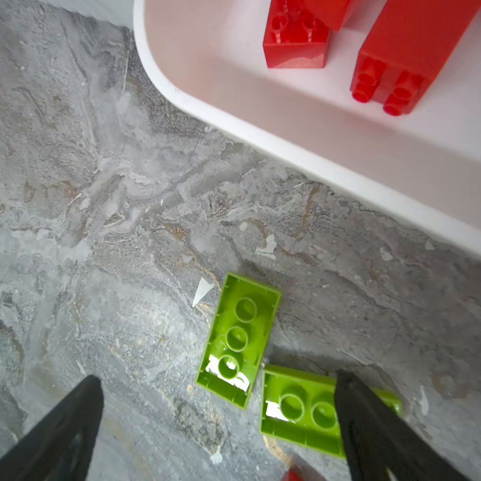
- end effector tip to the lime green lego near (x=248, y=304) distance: 59 millimetres
